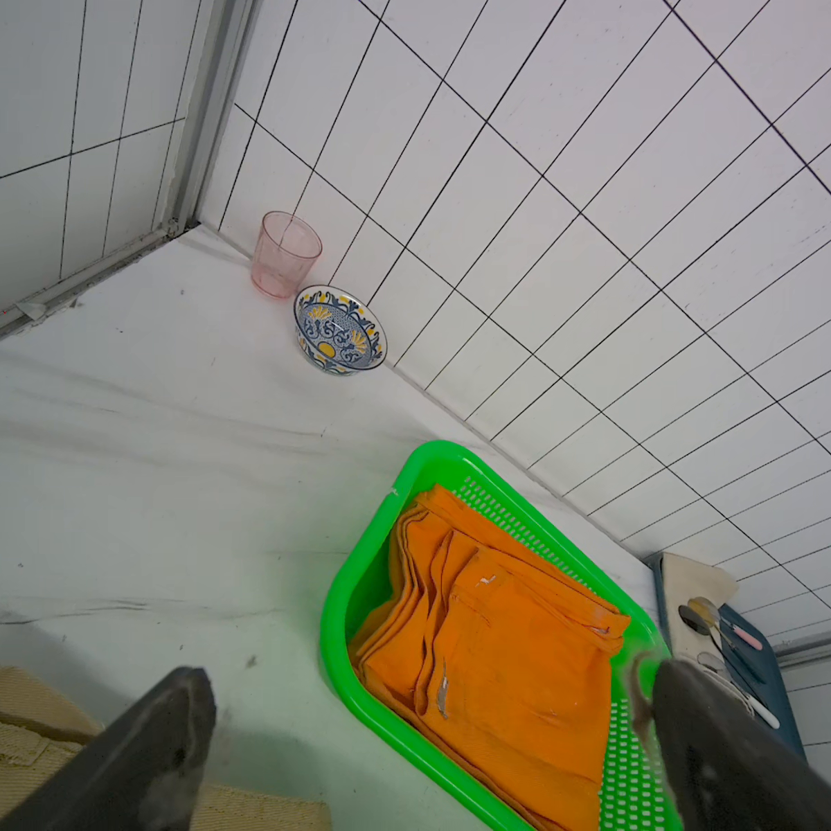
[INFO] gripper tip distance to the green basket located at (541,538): 17.0 inches
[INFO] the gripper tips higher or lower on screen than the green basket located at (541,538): lower
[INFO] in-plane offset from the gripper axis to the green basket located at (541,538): right by 5.8 inches, down by 9.7 inches
